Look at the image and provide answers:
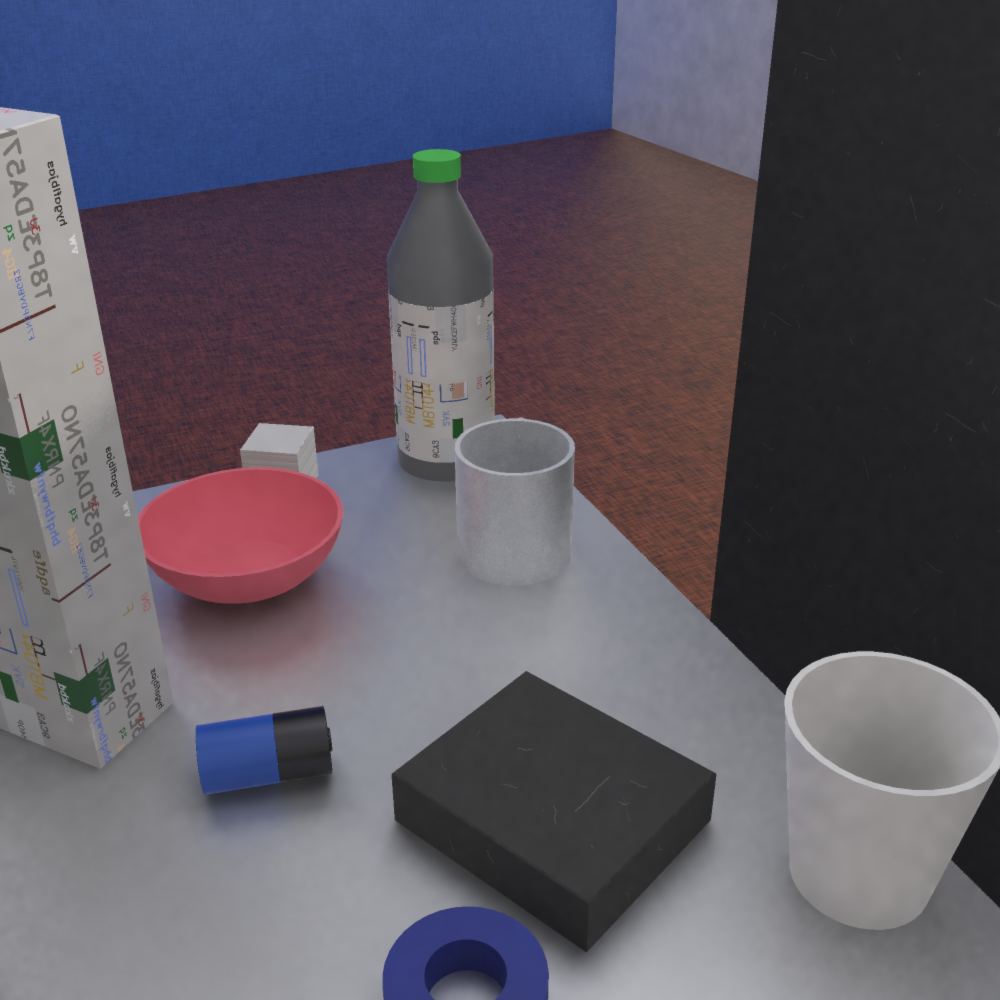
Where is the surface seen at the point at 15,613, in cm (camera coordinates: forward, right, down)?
(54.0, -22.5, 5.3)

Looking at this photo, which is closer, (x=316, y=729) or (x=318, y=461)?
(x=316, y=729)

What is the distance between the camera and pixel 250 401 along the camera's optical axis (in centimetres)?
229.5

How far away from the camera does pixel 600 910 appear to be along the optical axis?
0.476 metres

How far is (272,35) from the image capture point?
3.438 m

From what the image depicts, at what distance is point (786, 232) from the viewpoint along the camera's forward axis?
89.5 cm

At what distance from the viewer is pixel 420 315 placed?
0.752m

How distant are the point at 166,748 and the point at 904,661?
1.167 ft

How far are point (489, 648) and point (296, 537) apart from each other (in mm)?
159

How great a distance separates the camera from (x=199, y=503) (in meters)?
0.737

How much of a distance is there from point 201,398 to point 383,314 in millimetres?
542

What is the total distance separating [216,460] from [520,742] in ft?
5.387

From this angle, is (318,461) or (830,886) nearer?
(830,886)

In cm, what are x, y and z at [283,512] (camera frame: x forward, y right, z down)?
(74.5, -13.8, 0.8)

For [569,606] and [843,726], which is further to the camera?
[569,606]

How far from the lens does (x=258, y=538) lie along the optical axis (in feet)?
2.434

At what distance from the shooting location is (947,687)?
1.612 ft

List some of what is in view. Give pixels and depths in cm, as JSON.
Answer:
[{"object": "cup", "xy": [892, 741], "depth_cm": 51.5}, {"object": "mug", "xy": [514, 507], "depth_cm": 67.7}]
